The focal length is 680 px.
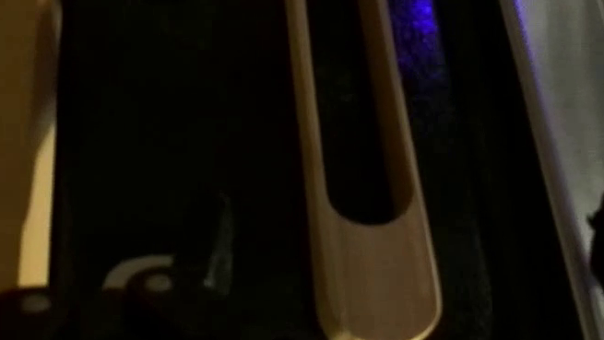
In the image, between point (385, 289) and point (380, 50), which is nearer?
point (385, 289)

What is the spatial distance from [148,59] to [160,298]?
0.093 m

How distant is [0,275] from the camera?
0.142m

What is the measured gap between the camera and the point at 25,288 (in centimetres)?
10.7

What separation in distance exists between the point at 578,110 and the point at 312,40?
0.083 m

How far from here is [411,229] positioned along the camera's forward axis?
6.21 inches

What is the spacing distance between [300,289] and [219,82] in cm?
6.1

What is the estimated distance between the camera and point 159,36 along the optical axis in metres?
0.188

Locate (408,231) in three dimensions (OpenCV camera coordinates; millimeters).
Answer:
(25, 14, 157)

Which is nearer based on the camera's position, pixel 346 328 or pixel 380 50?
pixel 346 328

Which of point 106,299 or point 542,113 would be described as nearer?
point 106,299

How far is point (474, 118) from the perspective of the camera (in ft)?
0.657

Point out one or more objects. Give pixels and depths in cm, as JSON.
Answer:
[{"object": "slotted pale wooden bar", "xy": [377, 272], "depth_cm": 15.3}]

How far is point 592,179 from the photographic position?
0.191 meters

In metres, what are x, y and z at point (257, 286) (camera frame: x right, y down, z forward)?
(-0.011, 0.028, 0.164)

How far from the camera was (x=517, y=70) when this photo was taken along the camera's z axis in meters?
0.205

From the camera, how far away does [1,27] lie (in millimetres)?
165

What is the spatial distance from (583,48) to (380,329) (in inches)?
4.67
